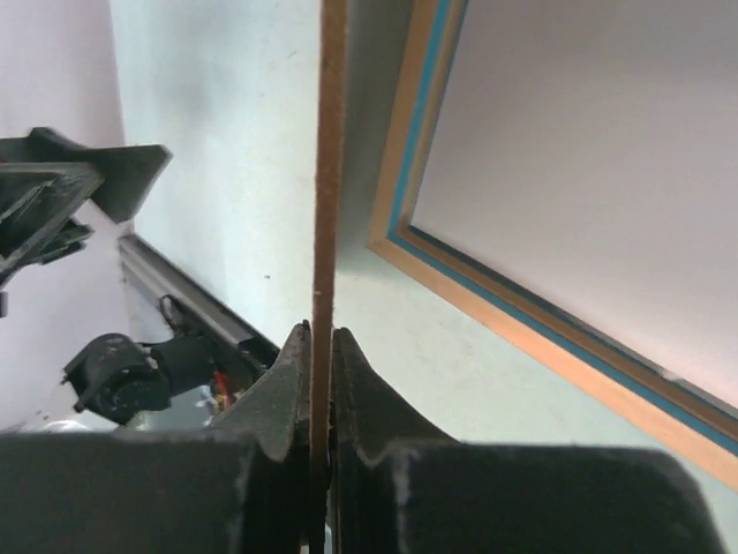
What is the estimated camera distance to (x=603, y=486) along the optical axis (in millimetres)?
32

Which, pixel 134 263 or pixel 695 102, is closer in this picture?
pixel 695 102

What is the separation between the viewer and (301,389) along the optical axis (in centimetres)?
9.3

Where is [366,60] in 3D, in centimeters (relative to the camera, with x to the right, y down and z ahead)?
(-0.2, -13.3, 30.5)

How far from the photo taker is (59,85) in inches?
24.68

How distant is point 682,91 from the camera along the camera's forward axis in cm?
19.7

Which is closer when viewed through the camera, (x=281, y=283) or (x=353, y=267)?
(x=353, y=267)

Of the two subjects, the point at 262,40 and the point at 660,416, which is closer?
the point at 660,416

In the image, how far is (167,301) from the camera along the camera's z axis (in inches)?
24.62

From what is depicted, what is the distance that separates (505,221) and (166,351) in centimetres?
41.5

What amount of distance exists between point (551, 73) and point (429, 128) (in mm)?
72

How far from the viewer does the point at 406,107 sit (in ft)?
0.905

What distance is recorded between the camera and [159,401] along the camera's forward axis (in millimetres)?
507

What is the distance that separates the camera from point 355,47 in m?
0.308

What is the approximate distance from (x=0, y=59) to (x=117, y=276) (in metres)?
0.344

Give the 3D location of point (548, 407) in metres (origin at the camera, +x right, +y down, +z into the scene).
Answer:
(0.096, 0.071, 0.277)

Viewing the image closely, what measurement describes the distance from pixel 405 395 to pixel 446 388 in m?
0.041

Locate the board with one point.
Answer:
[332,150]
